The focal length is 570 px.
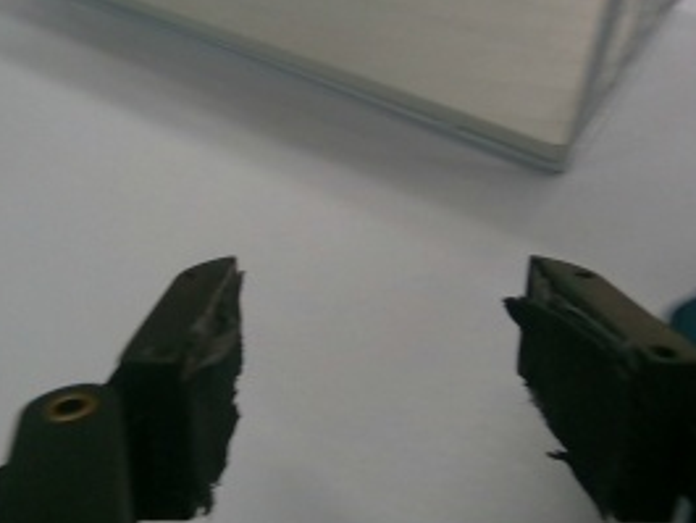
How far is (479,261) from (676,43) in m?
0.19

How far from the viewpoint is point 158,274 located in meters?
0.25

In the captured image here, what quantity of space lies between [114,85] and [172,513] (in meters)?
0.32

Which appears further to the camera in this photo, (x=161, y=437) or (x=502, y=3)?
(x=502, y=3)

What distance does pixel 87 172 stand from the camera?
0.29 m

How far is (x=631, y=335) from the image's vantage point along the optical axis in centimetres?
7.4

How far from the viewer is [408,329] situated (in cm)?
22.2

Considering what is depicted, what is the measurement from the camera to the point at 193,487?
0.07m

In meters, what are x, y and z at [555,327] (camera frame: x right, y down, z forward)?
(0.032, 0.010, 0.089)

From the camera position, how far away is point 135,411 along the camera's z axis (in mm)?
70

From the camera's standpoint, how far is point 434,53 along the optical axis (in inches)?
11.91

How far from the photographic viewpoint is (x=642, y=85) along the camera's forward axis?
0.29 m

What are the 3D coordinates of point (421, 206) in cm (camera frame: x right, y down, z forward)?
(3.3, -2.5, 25.9)

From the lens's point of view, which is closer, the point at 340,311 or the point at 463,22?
the point at 340,311

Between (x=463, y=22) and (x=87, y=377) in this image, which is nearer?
(x=87, y=377)

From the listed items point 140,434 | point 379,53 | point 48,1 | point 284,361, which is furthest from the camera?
point 48,1

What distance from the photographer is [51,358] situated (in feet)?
0.75

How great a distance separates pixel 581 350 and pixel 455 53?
0.25 metres

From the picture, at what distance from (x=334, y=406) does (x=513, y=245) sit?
3.97 inches

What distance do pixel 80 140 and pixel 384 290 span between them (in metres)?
0.20

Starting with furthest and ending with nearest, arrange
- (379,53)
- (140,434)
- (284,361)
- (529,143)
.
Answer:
(379,53) → (529,143) → (284,361) → (140,434)

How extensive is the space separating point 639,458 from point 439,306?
155mm

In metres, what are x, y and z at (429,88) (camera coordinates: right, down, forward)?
(0.040, -0.086, 0.285)
